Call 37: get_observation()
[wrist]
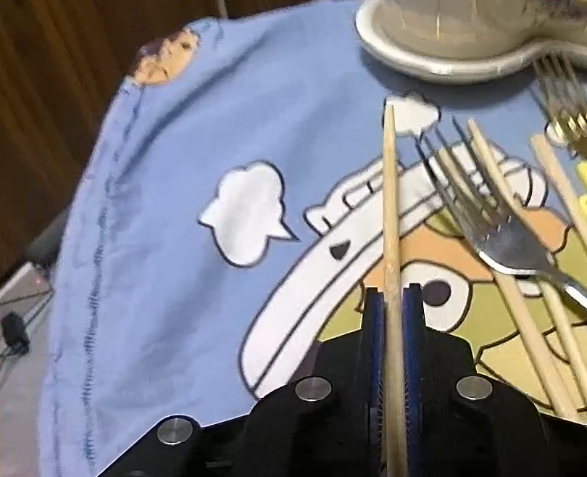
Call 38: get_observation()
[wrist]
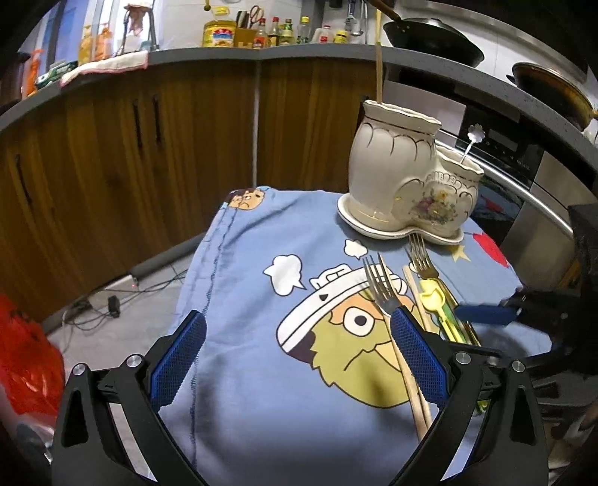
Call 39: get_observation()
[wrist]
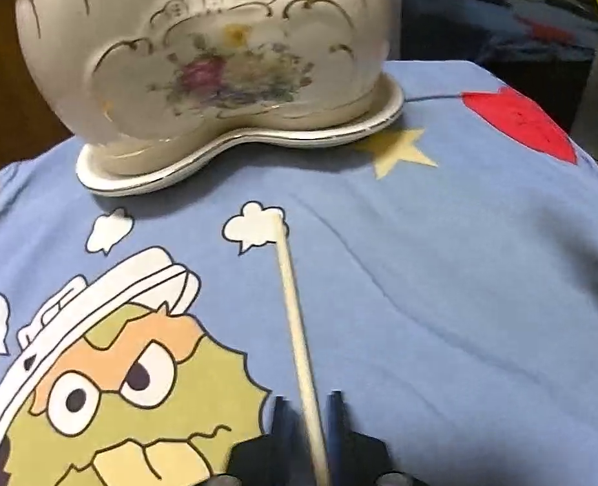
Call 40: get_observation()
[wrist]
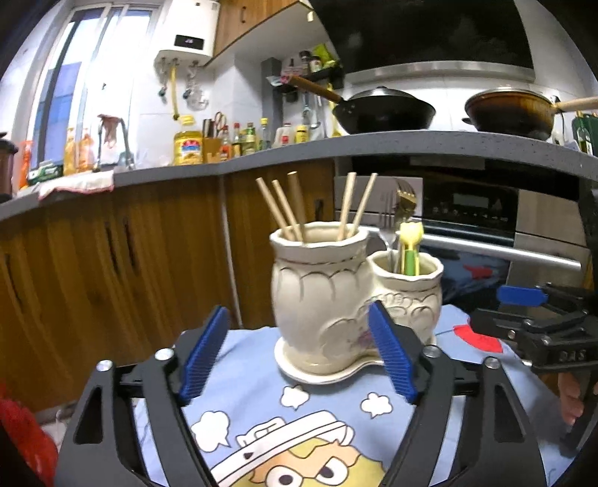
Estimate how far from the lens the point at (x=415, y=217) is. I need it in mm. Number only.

398

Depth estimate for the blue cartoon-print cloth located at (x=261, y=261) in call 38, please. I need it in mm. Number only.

215

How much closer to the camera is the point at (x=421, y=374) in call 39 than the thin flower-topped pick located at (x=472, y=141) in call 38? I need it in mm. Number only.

99

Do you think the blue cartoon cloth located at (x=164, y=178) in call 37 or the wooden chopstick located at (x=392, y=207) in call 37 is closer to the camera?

wooden chopstick

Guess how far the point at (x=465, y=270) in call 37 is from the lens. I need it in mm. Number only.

149

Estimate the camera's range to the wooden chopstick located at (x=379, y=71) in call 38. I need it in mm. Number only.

158

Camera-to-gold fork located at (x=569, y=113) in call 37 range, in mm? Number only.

177

